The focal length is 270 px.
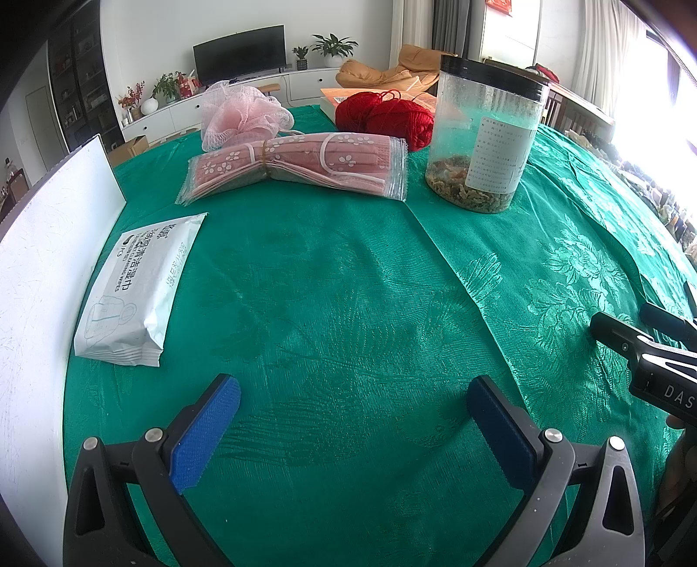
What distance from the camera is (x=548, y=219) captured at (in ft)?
0.630

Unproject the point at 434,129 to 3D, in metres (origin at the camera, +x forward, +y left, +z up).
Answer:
(0.179, -0.066, 0.138)

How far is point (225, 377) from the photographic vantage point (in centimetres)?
10.0

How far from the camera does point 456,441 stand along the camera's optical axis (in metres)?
0.097

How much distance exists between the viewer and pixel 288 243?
0.540ft

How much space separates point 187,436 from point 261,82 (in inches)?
108.51

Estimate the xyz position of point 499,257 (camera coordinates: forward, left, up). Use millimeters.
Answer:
(160, -99, 28)

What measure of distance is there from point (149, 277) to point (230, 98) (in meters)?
0.170

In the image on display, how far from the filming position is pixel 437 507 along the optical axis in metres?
0.080

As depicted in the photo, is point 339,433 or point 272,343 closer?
point 339,433

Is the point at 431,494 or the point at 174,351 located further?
the point at 174,351

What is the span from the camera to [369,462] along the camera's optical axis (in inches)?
3.67

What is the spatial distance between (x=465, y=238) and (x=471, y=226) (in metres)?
0.019

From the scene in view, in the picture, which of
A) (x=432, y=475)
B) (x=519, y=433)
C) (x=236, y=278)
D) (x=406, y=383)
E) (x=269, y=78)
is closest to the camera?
(x=519, y=433)

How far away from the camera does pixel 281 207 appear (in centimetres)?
18.8

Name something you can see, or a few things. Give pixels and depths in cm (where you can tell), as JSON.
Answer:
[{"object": "desk", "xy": [349, 305], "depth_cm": 13.7}, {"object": "bundled pink masks", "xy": [301, 168], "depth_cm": 19.1}, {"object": "pink mesh puff", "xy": [242, 114]}, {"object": "white board", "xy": [44, 262]}]

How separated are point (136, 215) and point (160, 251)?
0.429ft

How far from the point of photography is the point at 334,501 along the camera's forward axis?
83 mm
